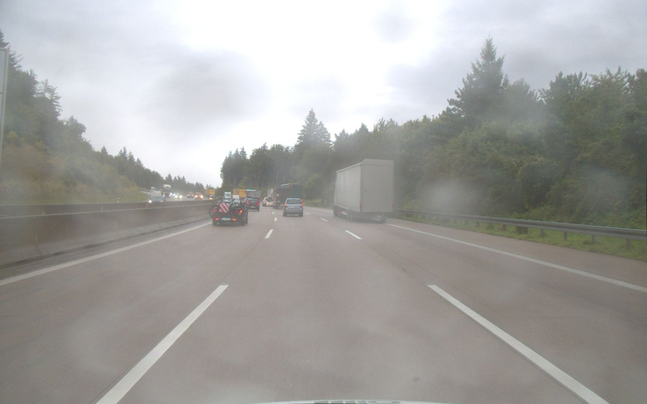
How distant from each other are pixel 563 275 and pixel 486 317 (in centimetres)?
500

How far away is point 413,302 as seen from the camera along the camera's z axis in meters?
8.42

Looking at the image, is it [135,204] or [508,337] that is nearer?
[508,337]

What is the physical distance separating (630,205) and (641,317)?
19591mm

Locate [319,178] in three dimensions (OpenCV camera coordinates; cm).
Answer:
(-62, -127, 3658)

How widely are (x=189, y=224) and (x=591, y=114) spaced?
21.8 m

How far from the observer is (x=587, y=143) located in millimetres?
28154

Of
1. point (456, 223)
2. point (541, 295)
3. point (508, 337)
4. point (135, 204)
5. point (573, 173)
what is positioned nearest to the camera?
point (508, 337)

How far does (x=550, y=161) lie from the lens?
33.2m

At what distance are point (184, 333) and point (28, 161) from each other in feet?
32.7

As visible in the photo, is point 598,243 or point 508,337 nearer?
point 508,337

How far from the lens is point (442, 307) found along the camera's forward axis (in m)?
7.94

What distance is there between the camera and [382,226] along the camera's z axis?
109 ft

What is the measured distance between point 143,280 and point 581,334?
25.6 feet

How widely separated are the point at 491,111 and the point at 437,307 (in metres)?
50.4

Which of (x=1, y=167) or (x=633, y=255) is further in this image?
(x=633, y=255)

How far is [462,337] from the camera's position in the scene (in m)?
6.22

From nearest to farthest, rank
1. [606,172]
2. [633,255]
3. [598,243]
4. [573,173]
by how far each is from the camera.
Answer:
[633,255] < [598,243] < [606,172] < [573,173]

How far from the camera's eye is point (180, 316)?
286 inches

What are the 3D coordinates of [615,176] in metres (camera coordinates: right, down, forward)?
(13.62, -0.99, 25.83)

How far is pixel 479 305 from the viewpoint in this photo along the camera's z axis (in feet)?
26.7

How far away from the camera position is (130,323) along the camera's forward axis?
6.92 metres

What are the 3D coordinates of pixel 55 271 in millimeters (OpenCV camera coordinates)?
(-5937, 1497, 11812)
